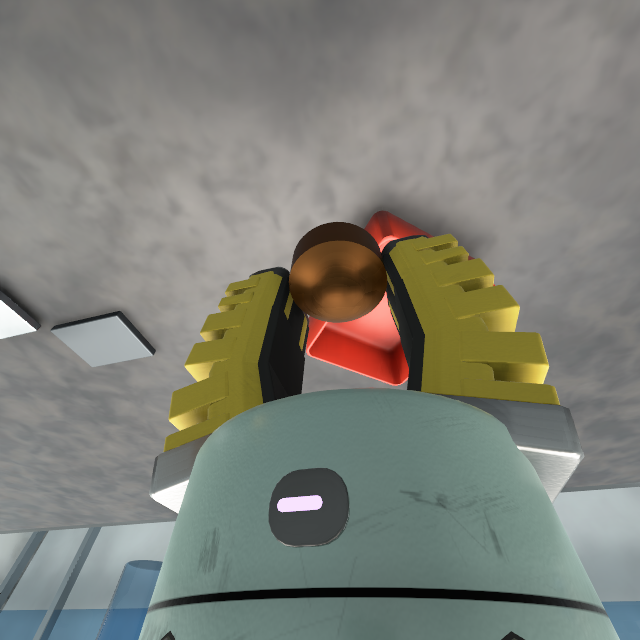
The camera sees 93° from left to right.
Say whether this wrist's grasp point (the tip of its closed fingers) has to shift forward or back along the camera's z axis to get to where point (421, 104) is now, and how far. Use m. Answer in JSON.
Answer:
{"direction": "forward", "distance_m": 0.101}

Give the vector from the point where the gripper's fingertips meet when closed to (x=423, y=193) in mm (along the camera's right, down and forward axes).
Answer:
(79, -101, 141)

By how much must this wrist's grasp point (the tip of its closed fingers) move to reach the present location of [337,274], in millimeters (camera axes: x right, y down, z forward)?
(-3, -9, -17)

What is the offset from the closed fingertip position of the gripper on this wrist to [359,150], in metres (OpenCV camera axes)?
(0.022, -0.127, 0.121)

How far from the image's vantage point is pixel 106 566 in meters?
2.13

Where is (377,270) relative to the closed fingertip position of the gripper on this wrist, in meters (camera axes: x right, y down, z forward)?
(0.011, -0.011, -0.013)

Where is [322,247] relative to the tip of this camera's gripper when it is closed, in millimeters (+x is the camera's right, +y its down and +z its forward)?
(-8, -18, -17)

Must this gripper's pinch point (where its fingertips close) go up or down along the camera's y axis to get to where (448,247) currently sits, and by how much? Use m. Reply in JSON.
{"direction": "up", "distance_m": 0.017}

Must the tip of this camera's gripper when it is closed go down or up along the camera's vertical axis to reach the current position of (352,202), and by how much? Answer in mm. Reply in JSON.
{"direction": "up", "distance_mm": 96}

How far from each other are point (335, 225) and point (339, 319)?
0.04 meters

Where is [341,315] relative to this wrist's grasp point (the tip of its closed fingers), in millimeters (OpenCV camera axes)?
(-1, 5, -6)

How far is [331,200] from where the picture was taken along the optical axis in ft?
0.87

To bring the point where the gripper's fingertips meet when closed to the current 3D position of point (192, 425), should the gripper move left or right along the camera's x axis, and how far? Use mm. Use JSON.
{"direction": "left", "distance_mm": 41}

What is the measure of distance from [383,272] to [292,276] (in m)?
0.03

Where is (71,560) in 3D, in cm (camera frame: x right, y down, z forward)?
(-182.1, 176.2, 222.8)

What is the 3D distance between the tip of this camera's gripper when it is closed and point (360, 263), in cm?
2.1

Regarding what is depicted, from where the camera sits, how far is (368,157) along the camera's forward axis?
24.2cm

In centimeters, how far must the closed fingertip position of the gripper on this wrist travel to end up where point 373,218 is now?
17.0

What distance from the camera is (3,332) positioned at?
1.167 ft

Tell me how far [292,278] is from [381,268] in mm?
32
